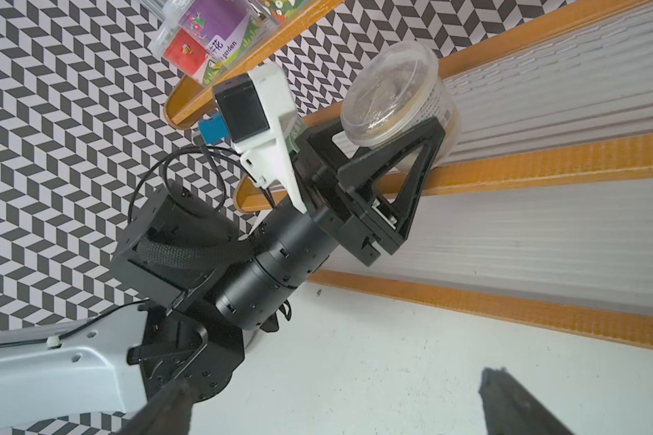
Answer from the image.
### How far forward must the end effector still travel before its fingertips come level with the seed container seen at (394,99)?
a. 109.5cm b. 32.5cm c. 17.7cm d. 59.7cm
c

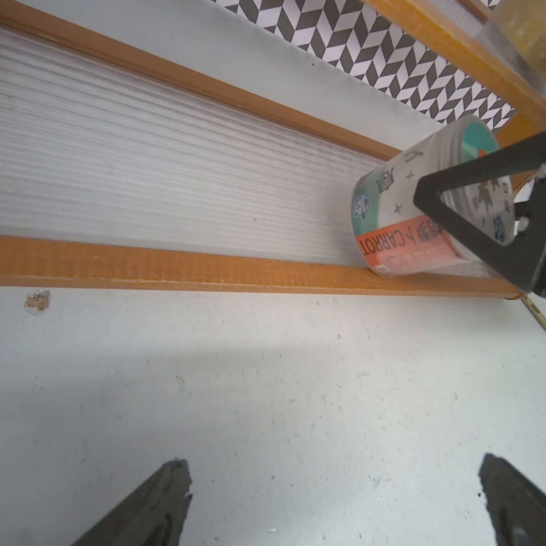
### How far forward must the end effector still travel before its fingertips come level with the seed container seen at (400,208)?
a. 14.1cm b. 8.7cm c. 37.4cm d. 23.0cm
a

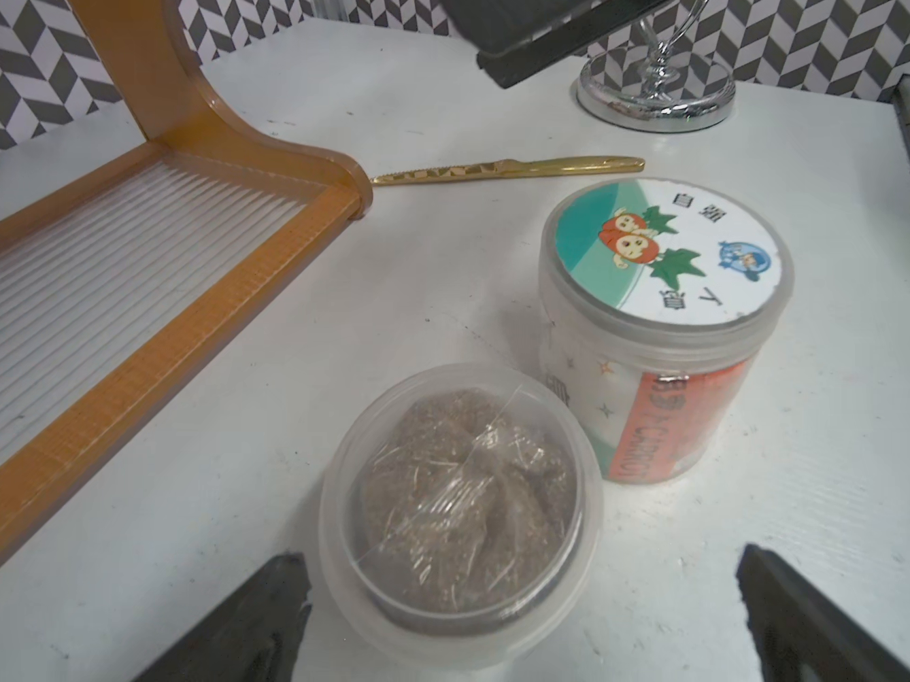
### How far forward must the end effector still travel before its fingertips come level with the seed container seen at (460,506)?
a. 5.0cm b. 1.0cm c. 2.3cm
c

